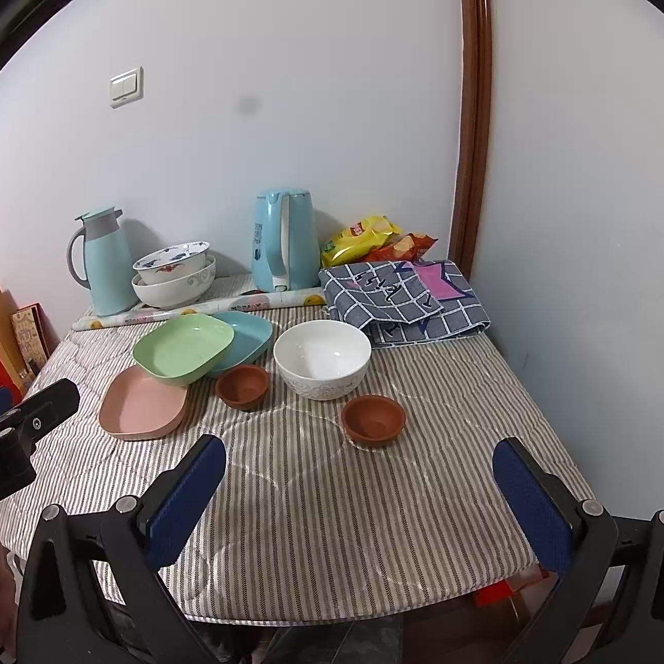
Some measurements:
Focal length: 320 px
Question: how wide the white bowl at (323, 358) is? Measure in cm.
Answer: 11.7 centimeters.

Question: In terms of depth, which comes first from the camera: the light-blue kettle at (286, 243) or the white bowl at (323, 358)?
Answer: The white bowl.

